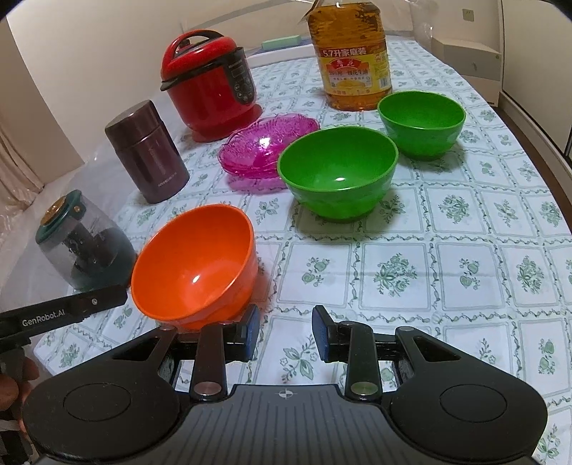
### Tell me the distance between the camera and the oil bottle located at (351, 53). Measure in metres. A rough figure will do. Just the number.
0.44

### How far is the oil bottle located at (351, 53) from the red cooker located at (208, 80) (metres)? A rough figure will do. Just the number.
0.32

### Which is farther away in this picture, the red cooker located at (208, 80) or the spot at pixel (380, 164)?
red cooker located at (208, 80)

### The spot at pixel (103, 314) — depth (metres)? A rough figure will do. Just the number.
0.34

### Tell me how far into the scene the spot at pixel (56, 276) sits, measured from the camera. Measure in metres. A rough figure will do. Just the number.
0.44

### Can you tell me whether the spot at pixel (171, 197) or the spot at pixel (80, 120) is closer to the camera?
spot at pixel (171, 197)

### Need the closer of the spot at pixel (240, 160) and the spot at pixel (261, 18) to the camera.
spot at pixel (240, 160)

